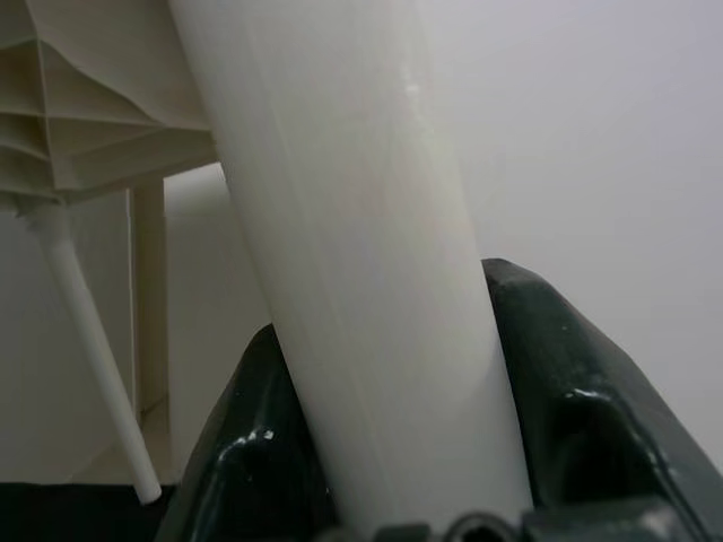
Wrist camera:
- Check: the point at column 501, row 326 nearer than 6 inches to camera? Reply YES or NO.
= YES
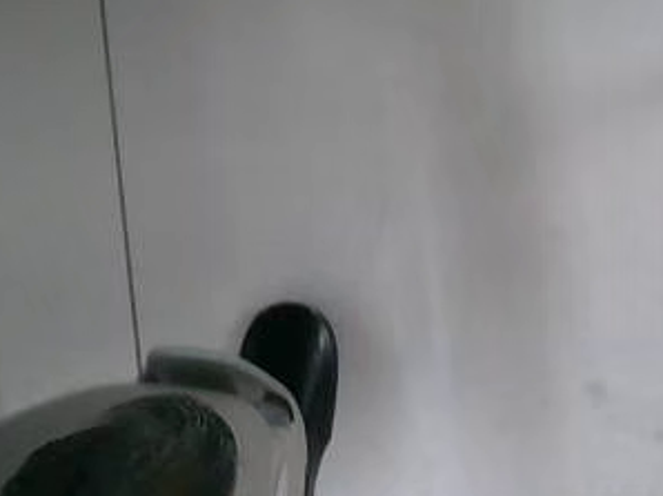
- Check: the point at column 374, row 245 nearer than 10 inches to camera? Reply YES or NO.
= NO
